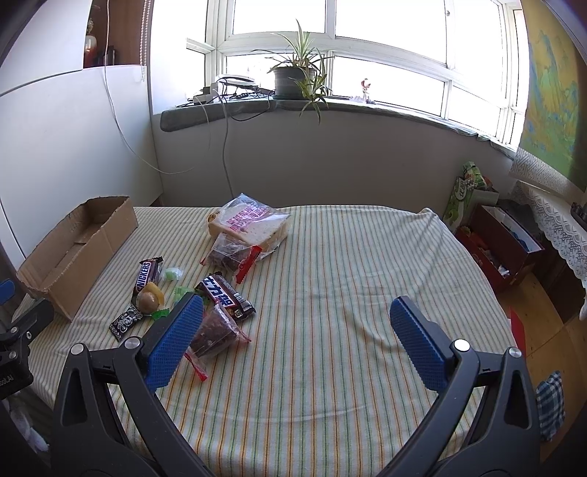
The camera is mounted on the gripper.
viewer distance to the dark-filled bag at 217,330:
7.4 inches
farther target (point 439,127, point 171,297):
point 439,127
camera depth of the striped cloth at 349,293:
10.5 inches
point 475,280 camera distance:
10.4 inches
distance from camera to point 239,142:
26.9 inches
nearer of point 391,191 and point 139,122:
point 139,122
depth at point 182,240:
13.7 inches
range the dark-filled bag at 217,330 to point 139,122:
29.8 inches
